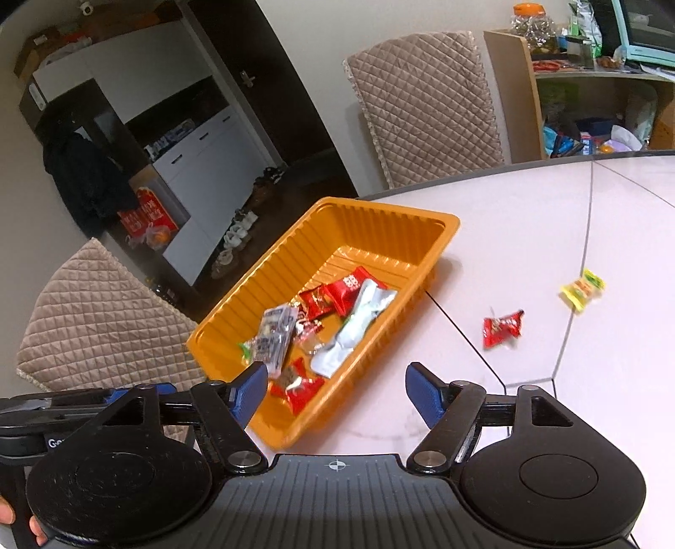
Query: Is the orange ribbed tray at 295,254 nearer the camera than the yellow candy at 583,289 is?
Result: no
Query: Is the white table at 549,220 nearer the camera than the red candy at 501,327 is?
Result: no
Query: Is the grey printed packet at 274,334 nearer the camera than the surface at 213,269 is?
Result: yes
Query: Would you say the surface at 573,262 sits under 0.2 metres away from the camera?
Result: no
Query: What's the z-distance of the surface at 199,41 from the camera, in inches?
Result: roughly 79 inches
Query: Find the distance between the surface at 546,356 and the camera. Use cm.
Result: roughly 23 centimetres
